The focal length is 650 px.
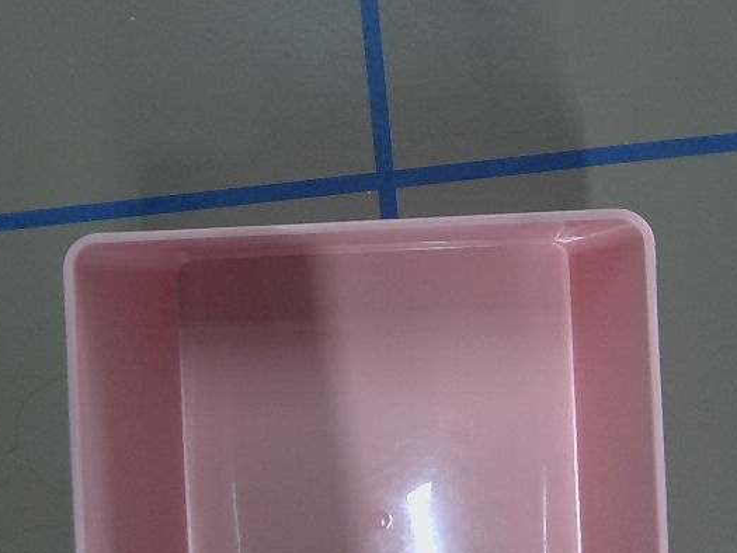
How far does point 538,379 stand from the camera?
36.4 cm

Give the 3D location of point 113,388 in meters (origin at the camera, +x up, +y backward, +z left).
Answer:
(-0.052, -0.308, 0.119)

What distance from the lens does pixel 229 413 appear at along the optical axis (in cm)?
37.8

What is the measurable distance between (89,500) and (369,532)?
15.8 cm

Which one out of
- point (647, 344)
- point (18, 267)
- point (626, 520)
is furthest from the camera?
point (18, 267)

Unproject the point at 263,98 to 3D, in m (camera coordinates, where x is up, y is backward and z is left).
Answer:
(0.102, -0.372, 0.061)

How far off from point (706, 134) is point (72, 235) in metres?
0.368

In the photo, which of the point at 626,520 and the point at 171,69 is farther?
the point at 171,69

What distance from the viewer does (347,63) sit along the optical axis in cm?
36.8

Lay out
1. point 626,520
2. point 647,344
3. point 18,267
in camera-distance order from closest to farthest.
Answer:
point 647,344, point 626,520, point 18,267

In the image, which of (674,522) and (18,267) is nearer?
(674,522)

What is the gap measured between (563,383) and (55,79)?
1.124 ft

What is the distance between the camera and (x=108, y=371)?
0.304 meters

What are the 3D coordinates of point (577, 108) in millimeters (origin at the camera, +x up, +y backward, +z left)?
(94, -359, -117)

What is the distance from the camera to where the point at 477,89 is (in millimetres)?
363

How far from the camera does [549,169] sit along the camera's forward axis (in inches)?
14.23

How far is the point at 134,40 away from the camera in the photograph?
0.377 meters

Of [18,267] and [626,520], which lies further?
[18,267]

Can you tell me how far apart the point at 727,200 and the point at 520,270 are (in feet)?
0.399

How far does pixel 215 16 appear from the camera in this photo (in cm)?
37.3

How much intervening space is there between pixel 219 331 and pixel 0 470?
0.518 ft

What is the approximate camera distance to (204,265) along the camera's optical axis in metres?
0.375

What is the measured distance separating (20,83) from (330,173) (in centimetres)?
19.2
